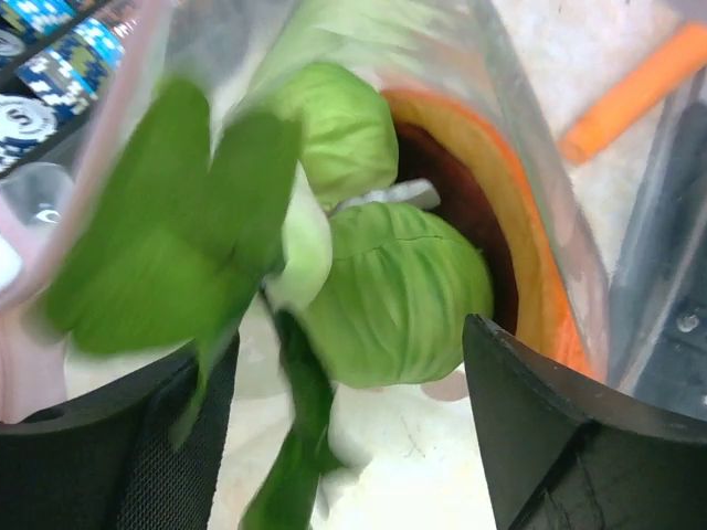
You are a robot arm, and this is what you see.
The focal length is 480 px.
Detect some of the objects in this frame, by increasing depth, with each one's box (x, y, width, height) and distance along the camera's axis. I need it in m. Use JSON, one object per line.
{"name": "poker chip", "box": [17, 52, 78, 69], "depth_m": 0.264}
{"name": "poker chip", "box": [49, 32, 65, 60], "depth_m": 0.272}
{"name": "poker chip", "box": [74, 18, 50, 50], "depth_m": 0.274}

